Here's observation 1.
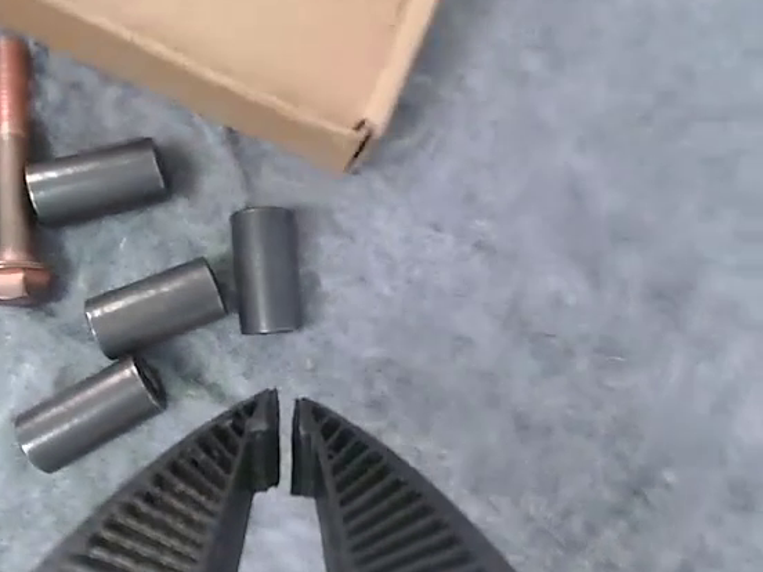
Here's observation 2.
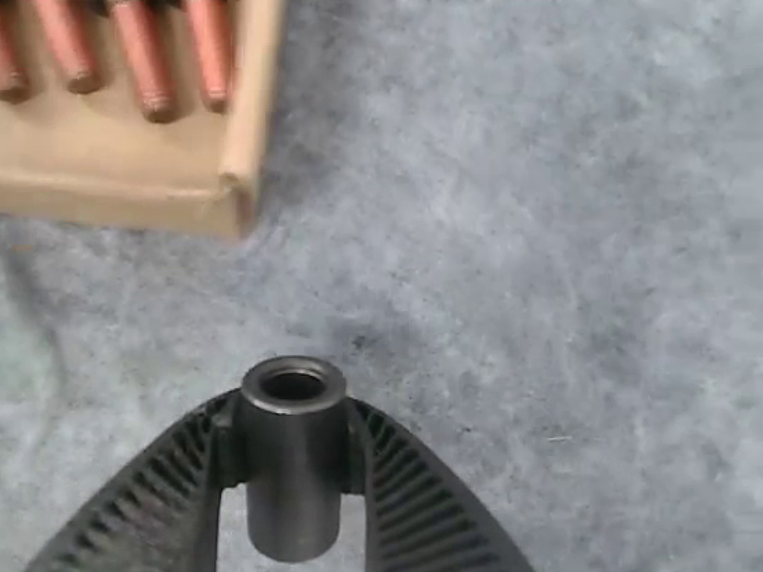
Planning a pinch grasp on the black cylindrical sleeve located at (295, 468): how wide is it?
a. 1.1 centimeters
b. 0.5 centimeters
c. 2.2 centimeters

c

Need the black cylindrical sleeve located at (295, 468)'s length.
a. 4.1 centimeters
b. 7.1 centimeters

a

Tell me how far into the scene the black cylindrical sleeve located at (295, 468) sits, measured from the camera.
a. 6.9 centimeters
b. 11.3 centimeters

b

